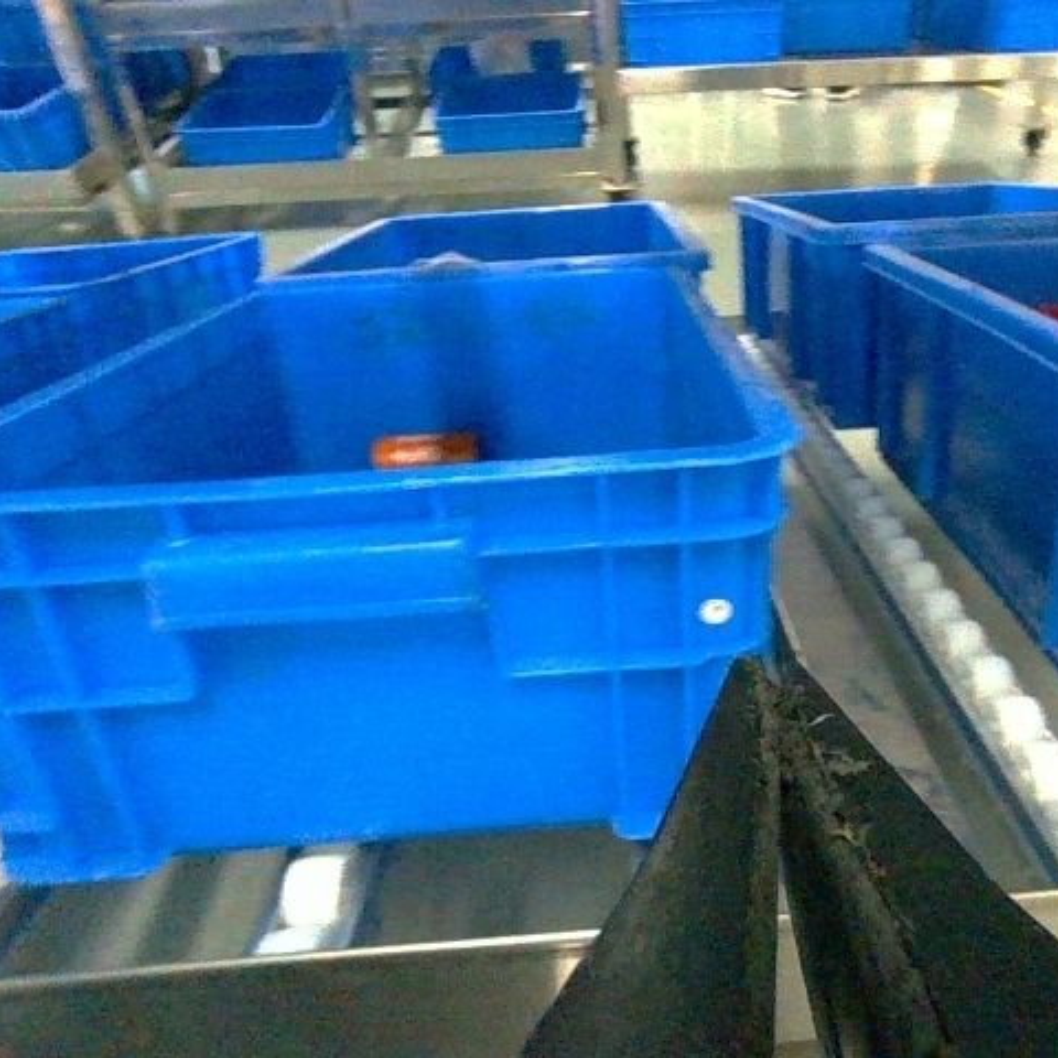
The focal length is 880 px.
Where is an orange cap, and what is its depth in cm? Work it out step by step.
Location: (428, 448)
Edges: (372, 454), (480, 445)
Apparent span = sqrt((480 - 372)^2 + (454 - 445)^2) = 108 px
Real span ≈ 8.2 cm
Distance = focal length * real span / apparent span = 880 * 8.2 / 108 = 66.8 cm
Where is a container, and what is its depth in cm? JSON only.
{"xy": [322, 587], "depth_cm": 27.4}
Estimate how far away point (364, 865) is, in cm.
37.2
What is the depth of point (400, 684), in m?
0.306
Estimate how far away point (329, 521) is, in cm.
28.1
